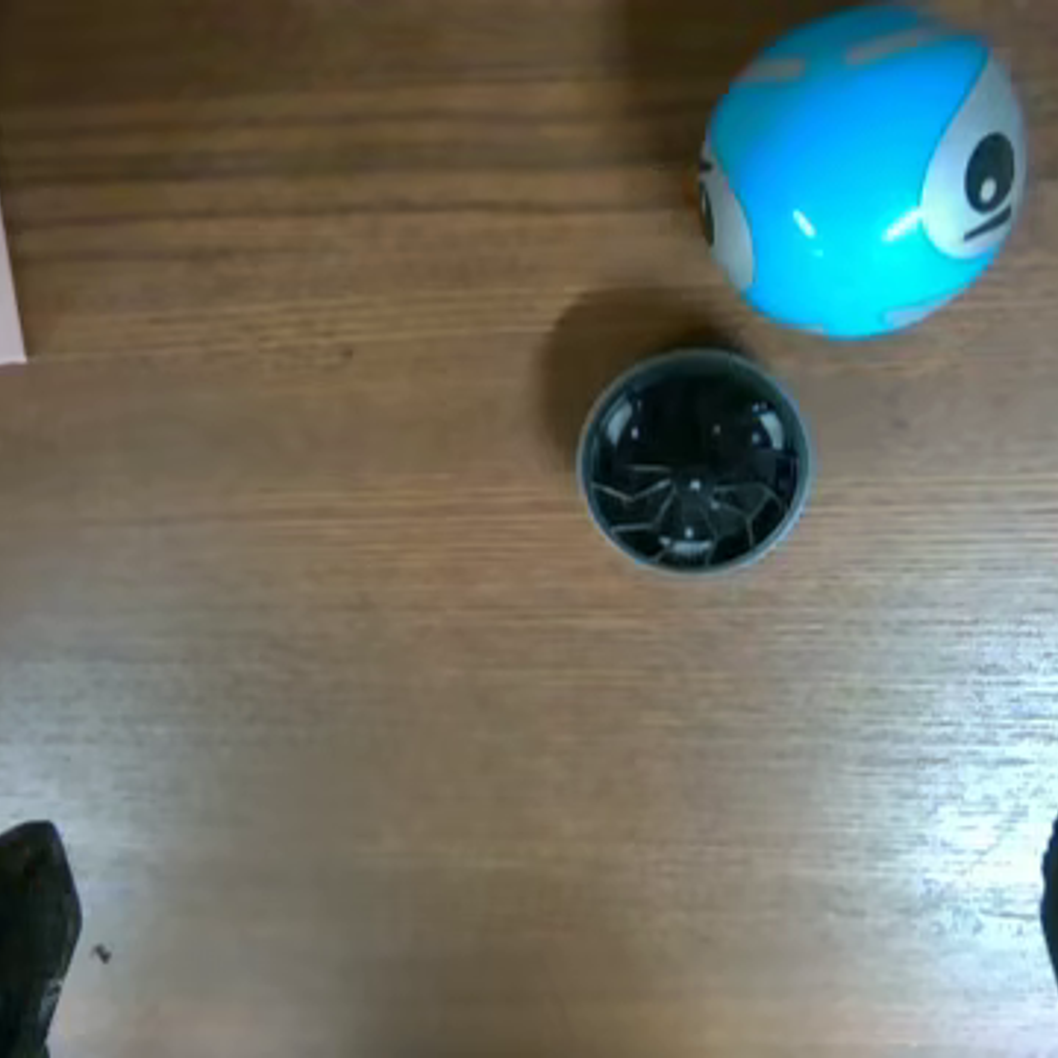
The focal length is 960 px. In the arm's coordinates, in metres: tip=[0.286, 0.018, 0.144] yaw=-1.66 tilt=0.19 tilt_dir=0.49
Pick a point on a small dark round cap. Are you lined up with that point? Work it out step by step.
Small dark round cap: at (695, 465)
Going straight down, the gripper lands at: (595, 525)
Offset right in the image: about 0.022 m
Offset up in the image: about 0.015 m
Image right, in the arm's axes = (cos(yaw), sin(yaw)) = (cos(-1.66), sin(-1.66)) = (-0.089, -0.996)
Image up, in the arm's axes = (-sin(yaw), cos(yaw)) = (0.996, -0.089)
Move = offset right * image right + offset up * image up = 0.022 * (-0.089, -0.996) + 0.015 * (0.996, -0.089) = (0.013, -0.023) m
Goal = tip + move = (0.286, 0.018) + (0.013, -0.023) = (0.299, -0.005) m
Distance to move = sqrt(0.013^2 + (-0.023)^2) = 0.026 m
Lined up (within 0.02 m)? 0.026 >= 0.02, so no
